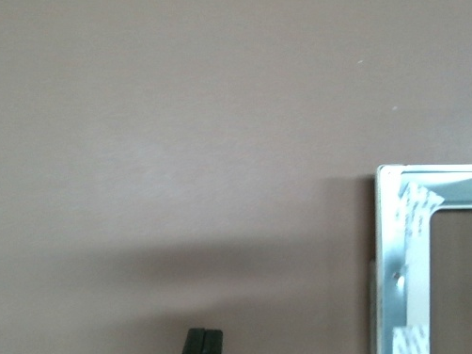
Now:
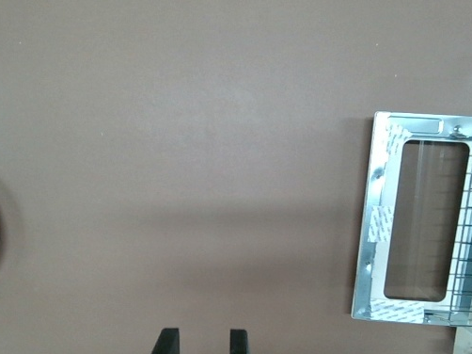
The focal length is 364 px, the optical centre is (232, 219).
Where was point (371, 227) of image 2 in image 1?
out of view
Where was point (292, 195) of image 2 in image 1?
[250, 315]
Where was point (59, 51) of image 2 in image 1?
out of view
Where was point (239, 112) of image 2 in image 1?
[143, 179]
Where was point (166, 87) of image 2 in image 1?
[6, 142]
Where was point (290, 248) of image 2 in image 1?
out of view
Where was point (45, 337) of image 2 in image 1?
out of view
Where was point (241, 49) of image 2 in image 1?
[139, 74]
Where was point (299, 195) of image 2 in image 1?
[262, 314]
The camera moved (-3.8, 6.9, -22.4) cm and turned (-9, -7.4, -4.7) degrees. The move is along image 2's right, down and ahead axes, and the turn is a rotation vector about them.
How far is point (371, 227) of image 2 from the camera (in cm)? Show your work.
In image 1: out of view, so can't triangulate
Depth ≈ 49.6 cm
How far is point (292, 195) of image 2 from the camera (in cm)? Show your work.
In image 1: (250, 315)
Lens distortion: small
Corrected for the turn = (250, 315) rotated by (9, 7.4, 4.7) degrees = (291, 260)
Shift in y = 260 - 195 = 65 px
Pixels from centre = 260 - 219 = 41 px
Depth = (focal length * move down - pixels from centre * move ahead) / shift = (364 * 6.9 - 41 * (-22.4)) / 65 = (2511.6 - (-918.4)) / 65 = 3430 / 65 = 52.8 cm
